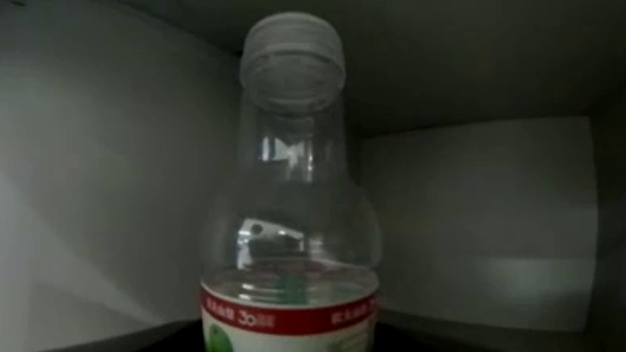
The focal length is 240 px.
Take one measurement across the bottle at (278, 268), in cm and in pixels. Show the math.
Physical span ≈ 5.2 cm
Edge pixels: (205, 265), (373, 272)
Span in the image = √((373 - 205)² + (272 - 265)²) = 168 px
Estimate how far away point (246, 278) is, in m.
0.063
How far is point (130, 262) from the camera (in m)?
0.099
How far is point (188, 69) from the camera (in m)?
0.122
